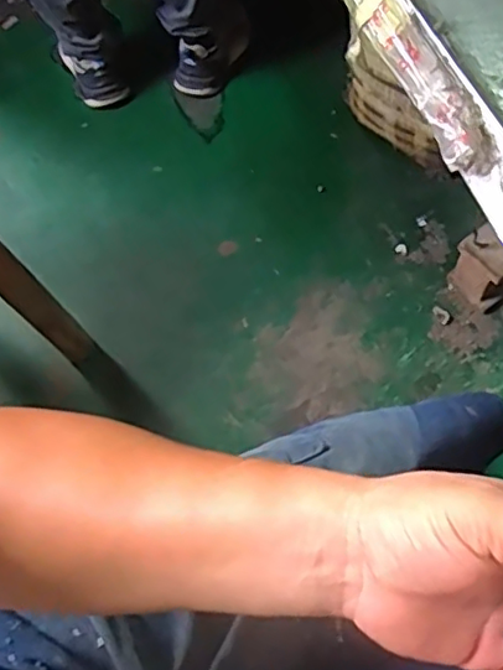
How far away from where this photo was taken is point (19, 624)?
1.595 feet

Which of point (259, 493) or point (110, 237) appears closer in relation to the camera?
point (259, 493)

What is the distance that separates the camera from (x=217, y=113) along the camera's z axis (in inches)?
57.07

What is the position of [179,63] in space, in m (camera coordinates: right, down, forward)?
(-0.153, -0.575, 1.435)

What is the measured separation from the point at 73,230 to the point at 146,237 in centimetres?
14.0

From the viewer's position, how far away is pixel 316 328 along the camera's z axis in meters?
1.21

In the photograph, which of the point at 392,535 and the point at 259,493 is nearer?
the point at 392,535

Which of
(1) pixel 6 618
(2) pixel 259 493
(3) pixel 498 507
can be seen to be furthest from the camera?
(1) pixel 6 618

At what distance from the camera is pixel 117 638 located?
1.621 ft

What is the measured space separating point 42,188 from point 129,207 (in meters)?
0.18

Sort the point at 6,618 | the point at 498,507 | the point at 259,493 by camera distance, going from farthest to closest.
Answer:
the point at 6,618
the point at 259,493
the point at 498,507

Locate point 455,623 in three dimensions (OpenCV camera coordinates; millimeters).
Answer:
(87, 120, 306)

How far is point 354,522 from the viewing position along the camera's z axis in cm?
29.9

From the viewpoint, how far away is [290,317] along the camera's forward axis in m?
1.23

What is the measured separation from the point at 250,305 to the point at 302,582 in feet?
3.08

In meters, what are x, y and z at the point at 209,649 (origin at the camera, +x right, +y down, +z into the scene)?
(-0.026, 0.213, 0.515)

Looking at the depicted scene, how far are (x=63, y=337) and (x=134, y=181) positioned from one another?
15.64 inches

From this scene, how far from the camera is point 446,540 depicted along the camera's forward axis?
26.8 centimetres

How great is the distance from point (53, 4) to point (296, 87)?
50.4 centimetres

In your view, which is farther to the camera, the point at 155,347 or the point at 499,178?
the point at 155,347

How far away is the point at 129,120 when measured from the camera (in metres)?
1.46

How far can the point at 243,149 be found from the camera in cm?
140.2

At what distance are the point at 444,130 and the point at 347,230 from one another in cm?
74.2
